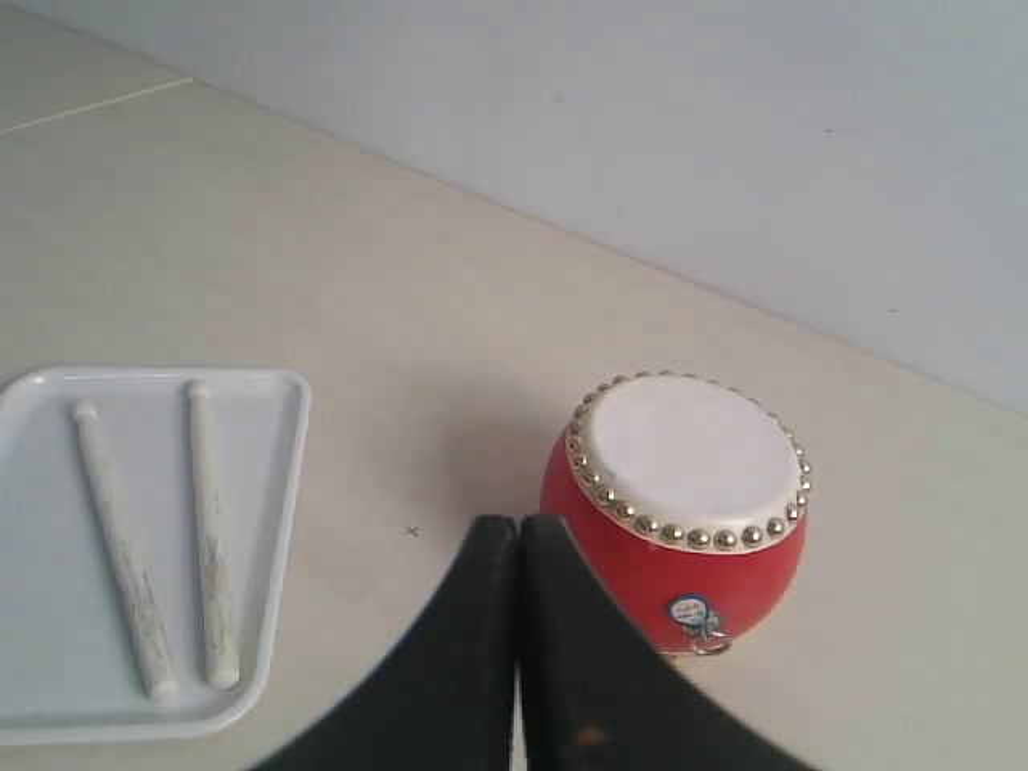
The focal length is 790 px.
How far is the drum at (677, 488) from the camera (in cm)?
38.7
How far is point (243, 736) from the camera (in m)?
0.37
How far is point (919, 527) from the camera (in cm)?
50.9
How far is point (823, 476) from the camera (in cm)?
53.9
